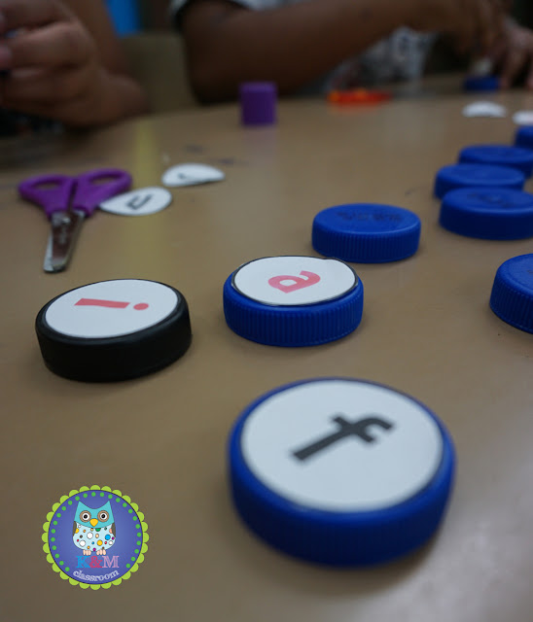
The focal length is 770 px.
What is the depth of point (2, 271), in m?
0.262
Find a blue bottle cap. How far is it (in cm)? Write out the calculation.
Location: (340, 471)
Edge pixels: (228, 458), (451, 483)
Size in the image = √((451 − 228)² + (483 − 458)²) = 224 px
True size ≈ 4.9 cm
Distance from the camera = focal length × true size / size in the image = 770 × 4.9 / 224 = 16.8 cm
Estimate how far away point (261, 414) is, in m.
0.179
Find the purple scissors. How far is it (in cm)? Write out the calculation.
Location: (71, 206)
Edge pixels: (43, 266), (102, 168)
Size in the image = √((102 − 43)² + (266 − 168)²) = 114 px
True size ≈ 4.7 cm
Distance from the camera = focal length × true size / size in the image = 770 × 4.7 / 114 = 31.7 cm
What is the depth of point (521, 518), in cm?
17.1
